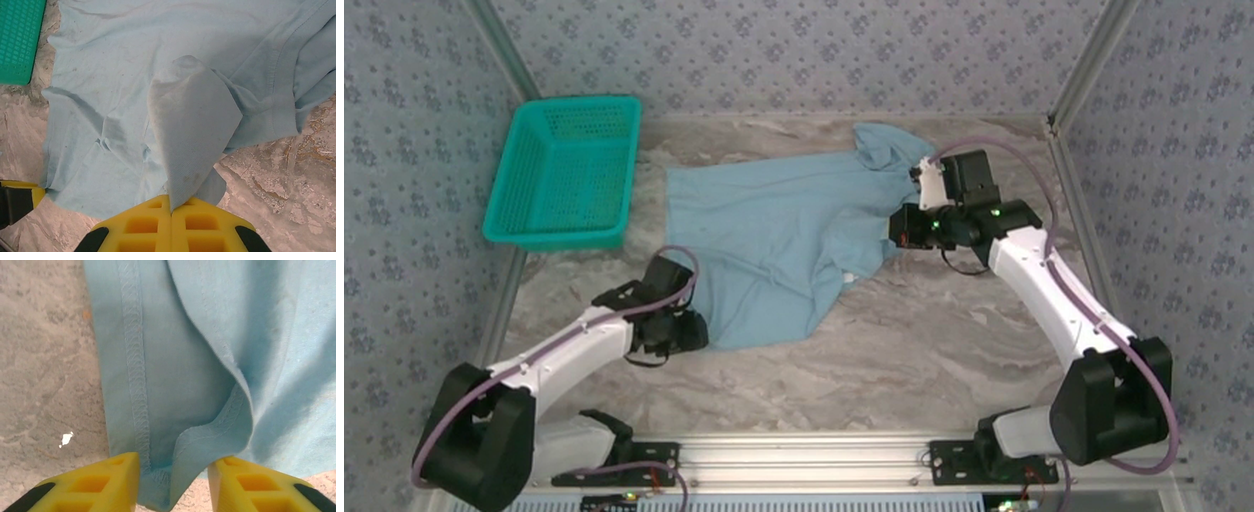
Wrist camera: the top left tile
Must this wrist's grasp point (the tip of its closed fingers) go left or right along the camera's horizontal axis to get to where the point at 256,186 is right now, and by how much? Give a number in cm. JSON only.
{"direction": "right", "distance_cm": 9.9}

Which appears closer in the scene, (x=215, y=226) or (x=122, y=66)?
(x=215, y=226)

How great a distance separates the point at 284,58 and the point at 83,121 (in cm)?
33.5

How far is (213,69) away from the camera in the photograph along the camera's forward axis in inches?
10.17

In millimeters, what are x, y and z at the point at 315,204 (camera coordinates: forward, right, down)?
(205, 148, 79)

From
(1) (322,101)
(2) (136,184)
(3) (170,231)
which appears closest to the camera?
(3) (170,231)

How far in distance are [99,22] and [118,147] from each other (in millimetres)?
250

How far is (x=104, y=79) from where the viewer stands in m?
0.370

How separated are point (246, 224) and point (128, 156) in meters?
0.271

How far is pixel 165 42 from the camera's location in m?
0.316

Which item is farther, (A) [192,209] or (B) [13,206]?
(B) [13,206]

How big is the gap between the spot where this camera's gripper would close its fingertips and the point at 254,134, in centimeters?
17.4

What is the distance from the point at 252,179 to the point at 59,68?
43.6cm

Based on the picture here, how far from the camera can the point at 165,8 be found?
0.324 metres

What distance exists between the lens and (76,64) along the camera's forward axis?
414mm

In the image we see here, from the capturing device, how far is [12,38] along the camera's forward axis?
0.434 meters

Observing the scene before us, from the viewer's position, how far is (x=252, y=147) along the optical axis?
23.9 cm

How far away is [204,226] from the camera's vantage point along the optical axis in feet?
0.240

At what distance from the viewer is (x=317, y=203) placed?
0.670ft

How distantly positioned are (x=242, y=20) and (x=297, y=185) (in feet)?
0.687

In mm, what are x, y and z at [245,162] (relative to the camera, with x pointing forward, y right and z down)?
(241, 90, 43)

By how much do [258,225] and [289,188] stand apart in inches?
2.13

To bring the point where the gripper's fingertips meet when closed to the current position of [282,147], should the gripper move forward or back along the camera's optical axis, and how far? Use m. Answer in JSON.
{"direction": "forward", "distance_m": 0.131}

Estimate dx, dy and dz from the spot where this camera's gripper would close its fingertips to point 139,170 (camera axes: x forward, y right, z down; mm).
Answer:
(213, -45, 31)

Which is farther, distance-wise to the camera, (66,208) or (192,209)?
(66,208)

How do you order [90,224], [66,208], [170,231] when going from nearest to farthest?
1. [170,231]
2. [90,224]
3. [66,208]

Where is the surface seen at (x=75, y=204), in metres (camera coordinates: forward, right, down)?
(0.365, -0.167, 0.140)
